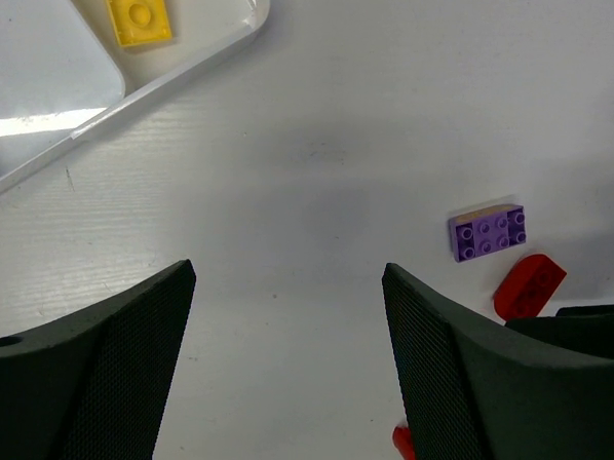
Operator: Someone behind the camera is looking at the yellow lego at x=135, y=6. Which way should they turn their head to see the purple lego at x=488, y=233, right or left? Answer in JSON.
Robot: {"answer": "right"}
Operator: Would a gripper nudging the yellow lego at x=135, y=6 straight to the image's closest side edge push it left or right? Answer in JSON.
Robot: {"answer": "left"}
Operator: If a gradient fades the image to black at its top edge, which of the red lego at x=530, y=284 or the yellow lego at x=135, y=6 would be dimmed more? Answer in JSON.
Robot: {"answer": "the yellow lego"}
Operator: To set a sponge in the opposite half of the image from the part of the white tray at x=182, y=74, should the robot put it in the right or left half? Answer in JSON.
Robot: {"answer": "right"}
